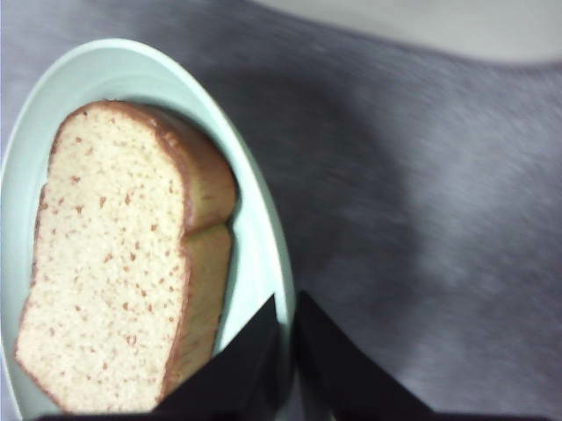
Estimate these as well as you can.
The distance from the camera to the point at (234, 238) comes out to 13.9 cm.
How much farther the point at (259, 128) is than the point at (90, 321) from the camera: 3.4 cm.
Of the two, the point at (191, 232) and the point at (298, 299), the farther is the point at (191, 232).
